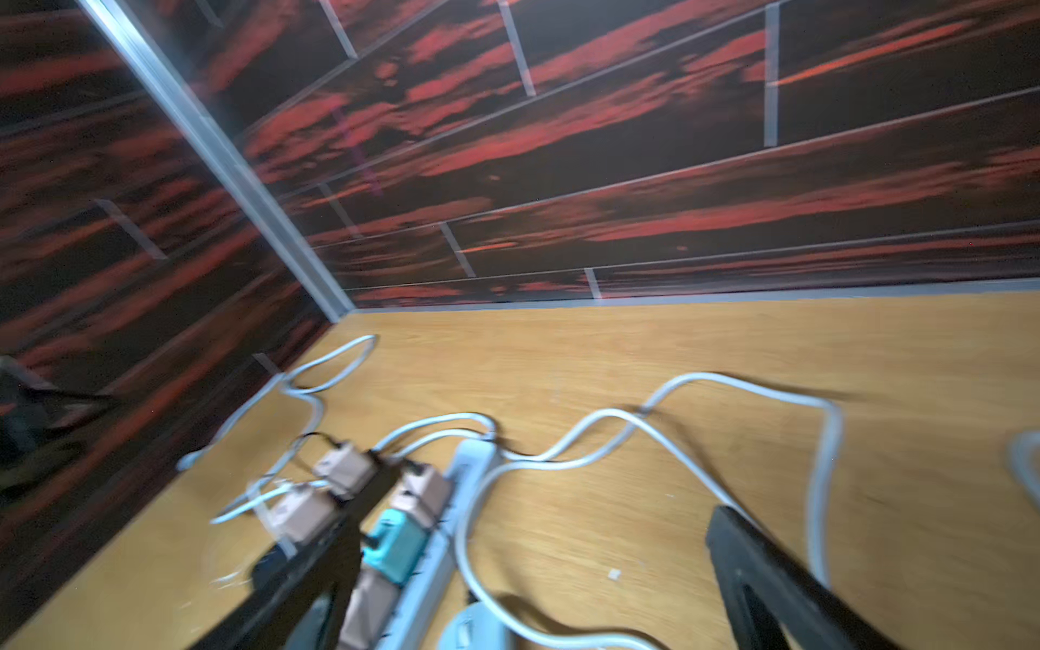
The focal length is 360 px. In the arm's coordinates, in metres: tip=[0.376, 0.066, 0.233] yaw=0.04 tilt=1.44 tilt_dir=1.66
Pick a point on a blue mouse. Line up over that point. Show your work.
Blue mouse: at (472, 626)
Where the gripper would land: below the image
Gap right in the image ≈ -0.123 m
Gap up in the image ≈ 0.052 m
Image right, in the arm's axes = (cos(yaw), sin(yaw)) = (cos(0.04), sin(0.04)) = (0.999, 0.040)
Image up, in the arm's axes = (-sin(yaw), cos(yaw)) = (-0.040, 0.999)
Move = gap right * image right + gap up * image up = -0.123 * (0.999, 0.040) + 0.052 * (-0.040, 0.999) = (-0.125, 0.047) m
Target = tip + move = (0.376, 0.066) + (-0.125, 0.047) = (0.251, 0.113) m
Distance to move = sqrt((-0.125)^2 + 0.047^2) = 0.134 m
Lined up before the move (within 0.02 m)? 0.134 >= 0.02, so no
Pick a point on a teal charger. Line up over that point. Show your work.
Teal charger: at (394, 544)
Where the gripper would land: below the image
Gap right in the image ≈ -0.178 m
Gap up in the image ≈ 0.096 m
Image right, in the arm's axes = (cos(yaw), sin(yaw)) = (cos(0.04), sin(0.04)) = (0.999, 0.040)
Image up, in the arm's axes = (-sin(yaw), cos(yaw)) = (-0.040, 0.999)
Move = gap right * image right + gap up * image up = -0.178 * (0.999, 0.040) + 0.096 * (-0.040, 0.999) = (-0.182, 0.089) m
Target = tip + move = (0.376, 0.066) + (-0.182, 0.089) = (0.194, 0.155) m
Distance to move = sqrt((-0.182)^2 + 0.089^2) = 0.203 m
Lined up before the move (within 0.02 m)? 0.203 >= 0.02, so no
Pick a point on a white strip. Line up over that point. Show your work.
White strip: at (475, 455)
Where the gripper would land: below the image
Gap right in the image ≈ -0.135 m
Gap up in the image ≈ 0.190 m
Image right, in the arm's axes = (cos(yaw), sin(yaw)) = (cos(0.04), sin(0.04)) = (0.999, 0.040)
Image up, in the arm's axes = (-sin(yaw), cos(yaw)) = (-0.040, 0.999)
Move = gap right * image right + gap up * image up = -0.135 * (0.999, 0.040) + 0.190 * (-0.040, 0.999) = (-0.142, 0.184) m
Target = tip + move = (0.376, 0.066) + (-0.142, 0.184) = (0.234, 0.250) m
Distance to move = sqrt((-0.142)^2 + 0.184^2) = 0.232 m
Lined up before the move (within 0.02 m)? 0.232 >= 0.02, so no
